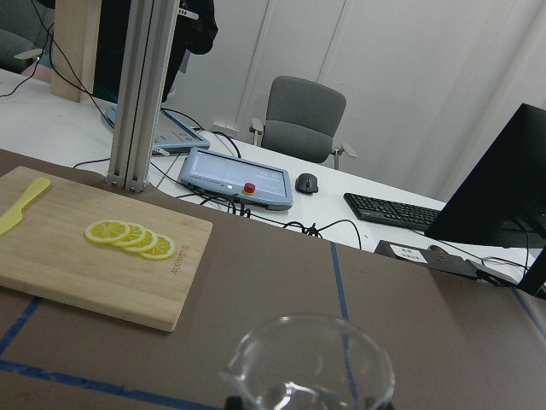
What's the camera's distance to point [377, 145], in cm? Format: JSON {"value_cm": 271.2}
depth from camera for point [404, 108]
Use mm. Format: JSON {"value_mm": 2593}
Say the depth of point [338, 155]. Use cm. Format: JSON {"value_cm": 224.3}
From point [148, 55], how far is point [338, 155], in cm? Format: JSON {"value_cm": 173.7}
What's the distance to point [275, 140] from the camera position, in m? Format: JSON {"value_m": 2.161}
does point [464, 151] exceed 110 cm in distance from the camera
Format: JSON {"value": true}
